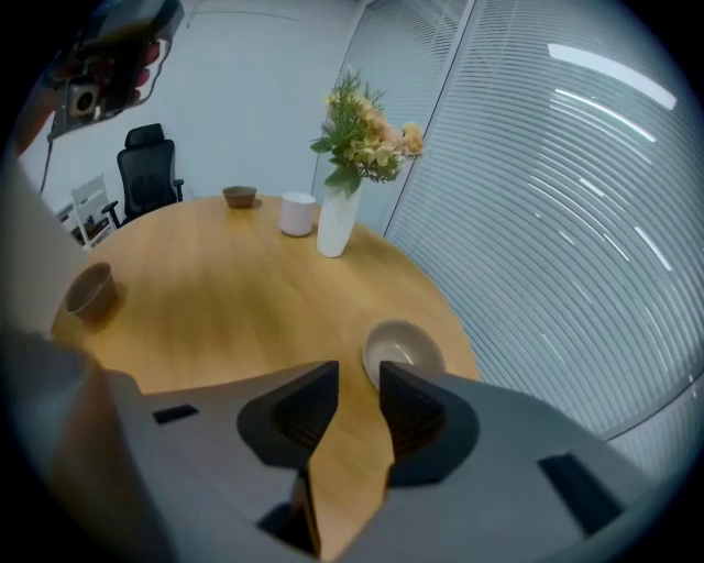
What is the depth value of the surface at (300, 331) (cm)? 23.4
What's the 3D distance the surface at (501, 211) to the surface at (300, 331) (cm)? 55.9
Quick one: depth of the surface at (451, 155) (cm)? 42.7
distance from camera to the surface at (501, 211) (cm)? 35.1
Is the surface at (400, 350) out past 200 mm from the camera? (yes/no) yes
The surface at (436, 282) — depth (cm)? 57.2
